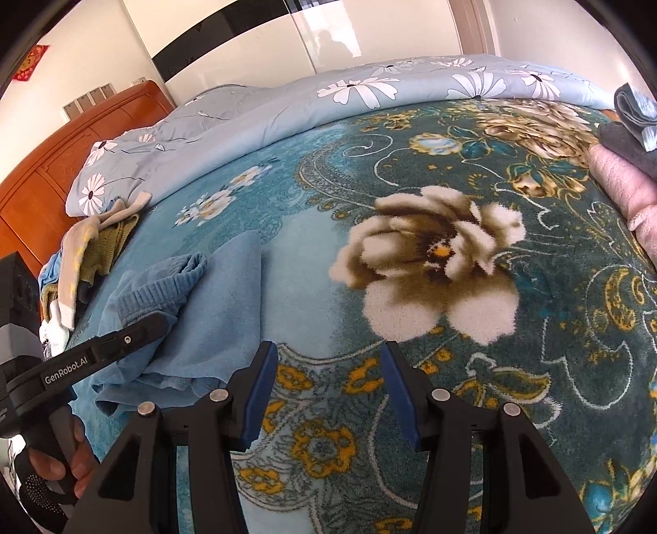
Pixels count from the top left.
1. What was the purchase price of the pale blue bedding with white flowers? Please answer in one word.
Indeterminable
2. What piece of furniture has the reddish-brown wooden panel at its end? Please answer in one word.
Bed
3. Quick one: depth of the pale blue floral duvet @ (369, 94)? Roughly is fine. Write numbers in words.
Forty centimetres
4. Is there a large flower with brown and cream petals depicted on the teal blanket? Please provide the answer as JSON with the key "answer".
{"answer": "yes"}
